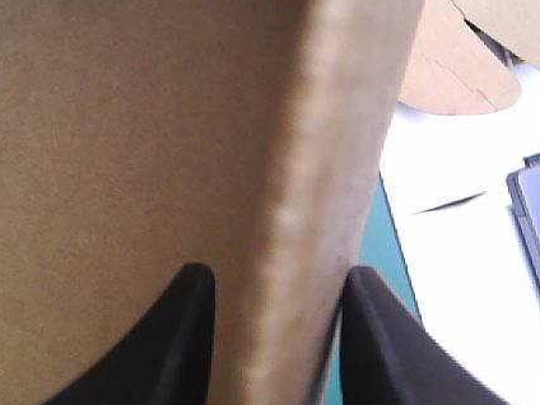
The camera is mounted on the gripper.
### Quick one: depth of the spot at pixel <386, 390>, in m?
0.09

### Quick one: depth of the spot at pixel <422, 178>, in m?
0.42

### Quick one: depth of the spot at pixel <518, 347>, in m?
0.44

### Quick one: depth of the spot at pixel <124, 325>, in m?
0.19

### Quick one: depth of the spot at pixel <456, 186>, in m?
0.42

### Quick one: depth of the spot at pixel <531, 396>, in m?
0.44

